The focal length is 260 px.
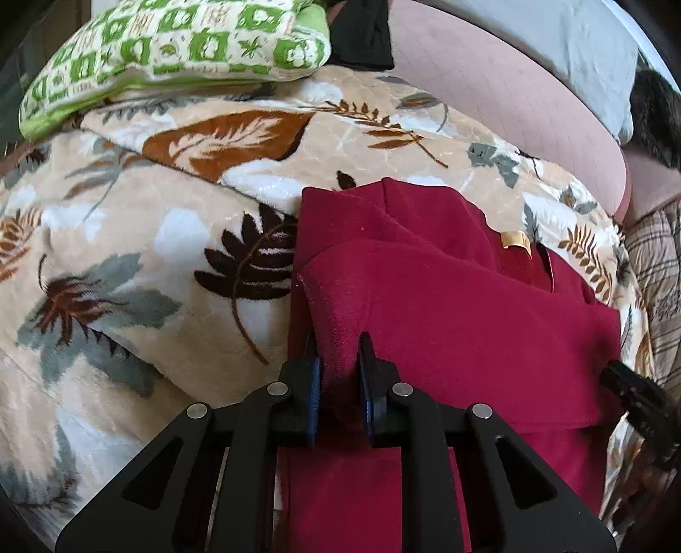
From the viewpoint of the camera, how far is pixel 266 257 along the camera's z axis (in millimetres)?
156

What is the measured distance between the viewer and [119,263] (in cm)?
12.8

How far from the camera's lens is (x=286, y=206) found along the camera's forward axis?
0.555 feet

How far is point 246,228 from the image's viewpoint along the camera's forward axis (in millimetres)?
160

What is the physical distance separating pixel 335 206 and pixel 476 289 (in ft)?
0.309

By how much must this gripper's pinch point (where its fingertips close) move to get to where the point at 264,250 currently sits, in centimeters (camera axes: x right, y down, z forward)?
(-4.5, -5.2, 2.7)

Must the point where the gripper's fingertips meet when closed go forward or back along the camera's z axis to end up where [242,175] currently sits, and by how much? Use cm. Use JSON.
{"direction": "forward", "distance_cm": 3.4}

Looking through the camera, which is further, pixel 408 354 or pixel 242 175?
pixel 242 175

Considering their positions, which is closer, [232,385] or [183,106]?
[232,385]

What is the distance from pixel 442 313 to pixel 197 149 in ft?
0.684

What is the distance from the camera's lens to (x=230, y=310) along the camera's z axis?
0.441 ft

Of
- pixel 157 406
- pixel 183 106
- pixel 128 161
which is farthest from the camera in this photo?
pixel 183 106

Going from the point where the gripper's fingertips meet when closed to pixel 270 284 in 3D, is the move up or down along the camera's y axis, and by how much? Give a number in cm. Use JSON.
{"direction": "up", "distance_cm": 3.1}

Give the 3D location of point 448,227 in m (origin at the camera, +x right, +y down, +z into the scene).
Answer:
(0.080, -0.036, 0.174)

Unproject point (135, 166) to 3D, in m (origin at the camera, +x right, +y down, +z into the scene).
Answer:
(-0.176, -0.097, 0.161)

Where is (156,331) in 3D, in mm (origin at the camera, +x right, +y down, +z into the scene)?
(-95, 28, 112)

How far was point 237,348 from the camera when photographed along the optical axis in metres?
0.125

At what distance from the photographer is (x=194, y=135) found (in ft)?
0.584

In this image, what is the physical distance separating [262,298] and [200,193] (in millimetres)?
93

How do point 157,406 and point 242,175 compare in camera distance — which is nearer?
point 157,406

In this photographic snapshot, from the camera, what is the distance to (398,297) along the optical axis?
0.122 meters

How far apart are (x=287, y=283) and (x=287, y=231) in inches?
1.45

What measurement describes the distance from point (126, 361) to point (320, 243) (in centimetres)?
12.3

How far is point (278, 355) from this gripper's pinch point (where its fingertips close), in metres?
0.031

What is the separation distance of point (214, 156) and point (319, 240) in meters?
0.122

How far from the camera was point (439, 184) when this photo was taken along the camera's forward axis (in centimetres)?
21.6

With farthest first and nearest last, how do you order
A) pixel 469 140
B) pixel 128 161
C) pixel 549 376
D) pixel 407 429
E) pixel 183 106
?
pixel 469 140 → pixel 183 106 → pixel 128 161 → pixel 549 376 → pixel 407 429
